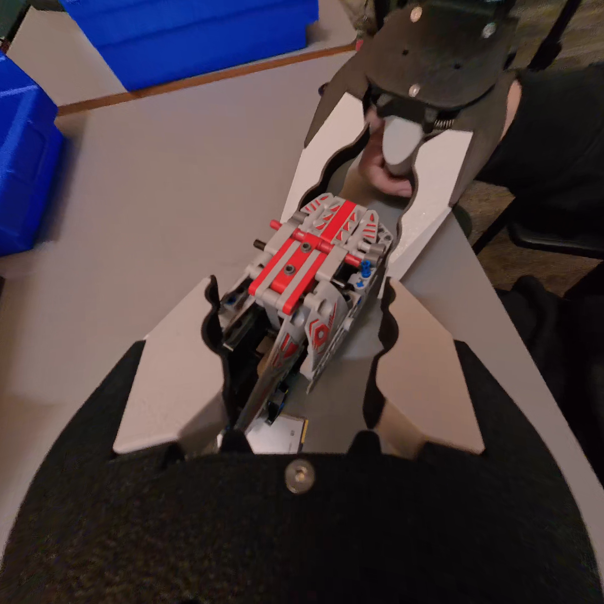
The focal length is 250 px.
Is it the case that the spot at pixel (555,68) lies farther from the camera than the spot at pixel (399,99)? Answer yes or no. yes
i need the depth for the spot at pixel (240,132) 30.9 centimeters
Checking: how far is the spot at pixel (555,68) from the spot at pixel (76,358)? 233.9 centimeters
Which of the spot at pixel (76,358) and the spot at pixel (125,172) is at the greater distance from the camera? the spot at pixel (125,172)
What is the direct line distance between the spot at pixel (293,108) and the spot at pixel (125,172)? 21.7 centimeters
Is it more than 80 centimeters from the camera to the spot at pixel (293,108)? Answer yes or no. no
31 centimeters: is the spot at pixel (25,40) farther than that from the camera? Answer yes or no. yes
